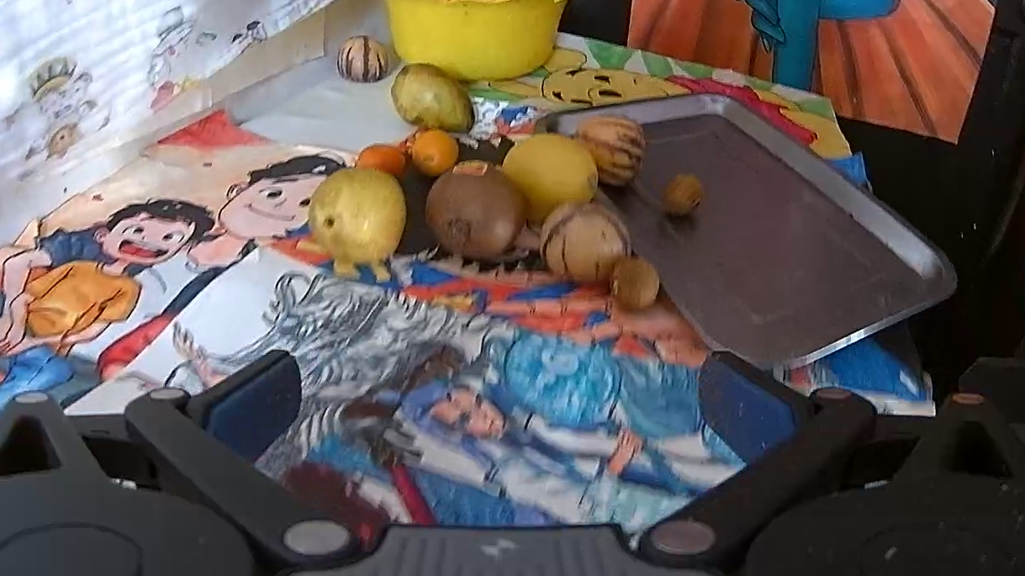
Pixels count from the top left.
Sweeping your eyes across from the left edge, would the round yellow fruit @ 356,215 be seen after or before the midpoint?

before

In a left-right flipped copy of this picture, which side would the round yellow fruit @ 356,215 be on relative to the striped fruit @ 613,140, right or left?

right

